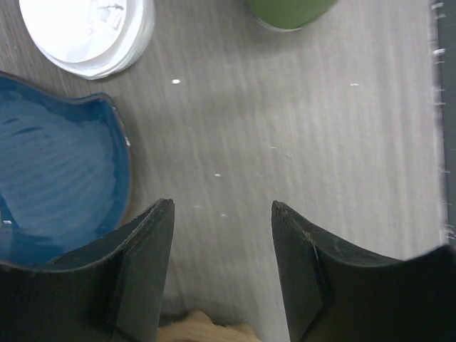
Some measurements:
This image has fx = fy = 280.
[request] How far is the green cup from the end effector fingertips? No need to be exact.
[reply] 0.12 m
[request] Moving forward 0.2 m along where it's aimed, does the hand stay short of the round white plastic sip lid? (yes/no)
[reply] No
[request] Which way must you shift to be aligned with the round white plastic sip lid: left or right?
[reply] Left
